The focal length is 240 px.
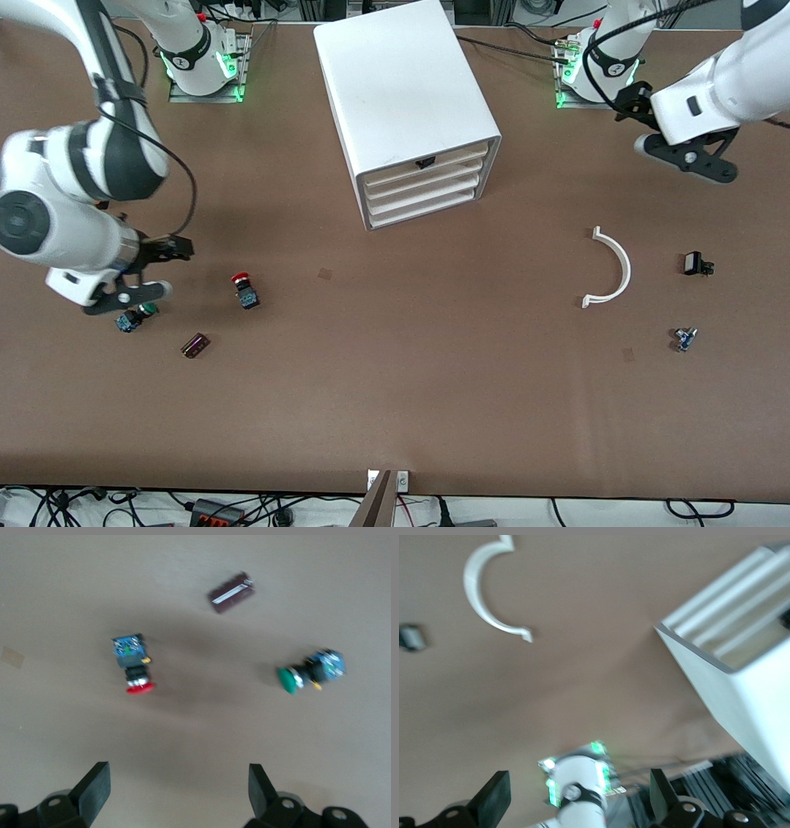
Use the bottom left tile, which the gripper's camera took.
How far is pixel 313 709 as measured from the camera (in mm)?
362

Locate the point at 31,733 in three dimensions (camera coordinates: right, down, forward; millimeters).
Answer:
(-266, 82, 377)

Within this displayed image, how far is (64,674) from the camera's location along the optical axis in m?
0.344

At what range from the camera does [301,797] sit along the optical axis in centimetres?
42.0

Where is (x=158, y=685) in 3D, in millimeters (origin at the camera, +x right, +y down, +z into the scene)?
(-56, 4, 350)

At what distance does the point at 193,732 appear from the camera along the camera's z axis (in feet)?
1.232

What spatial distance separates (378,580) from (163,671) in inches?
12.05

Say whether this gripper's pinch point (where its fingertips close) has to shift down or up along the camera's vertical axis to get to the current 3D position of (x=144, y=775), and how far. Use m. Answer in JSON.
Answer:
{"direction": "down", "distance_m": 0.099}

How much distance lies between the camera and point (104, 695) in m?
0.355

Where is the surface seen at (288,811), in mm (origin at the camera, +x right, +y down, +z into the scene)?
(39, 55, 100)

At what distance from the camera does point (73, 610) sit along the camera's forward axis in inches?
12.36

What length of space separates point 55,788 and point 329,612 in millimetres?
522

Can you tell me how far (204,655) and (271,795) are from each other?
240mm

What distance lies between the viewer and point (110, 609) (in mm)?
313

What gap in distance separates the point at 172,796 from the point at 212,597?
33.8 centimetres

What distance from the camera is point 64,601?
31.0 centimetres

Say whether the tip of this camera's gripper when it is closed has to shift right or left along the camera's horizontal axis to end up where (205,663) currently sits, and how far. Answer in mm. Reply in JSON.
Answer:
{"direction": "right", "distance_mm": 23}

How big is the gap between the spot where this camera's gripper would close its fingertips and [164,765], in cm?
25.0

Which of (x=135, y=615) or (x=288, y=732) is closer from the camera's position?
(x=135, y=615)

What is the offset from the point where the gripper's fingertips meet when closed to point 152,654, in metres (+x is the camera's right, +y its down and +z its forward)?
(-0.051, -0.099, 0.171)

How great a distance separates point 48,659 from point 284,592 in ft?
1.110

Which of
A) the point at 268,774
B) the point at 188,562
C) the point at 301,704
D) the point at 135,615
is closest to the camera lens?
the point at 188,562

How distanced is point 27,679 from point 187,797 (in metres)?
0.324

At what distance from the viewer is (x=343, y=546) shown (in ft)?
0.942

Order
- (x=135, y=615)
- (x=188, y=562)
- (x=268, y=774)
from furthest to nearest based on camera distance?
(x=268, y=774) → (x=135, y=615) → (x=188, y=562)

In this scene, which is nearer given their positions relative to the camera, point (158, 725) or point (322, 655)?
point (322, 655)

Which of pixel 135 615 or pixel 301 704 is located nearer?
pixel 135 615
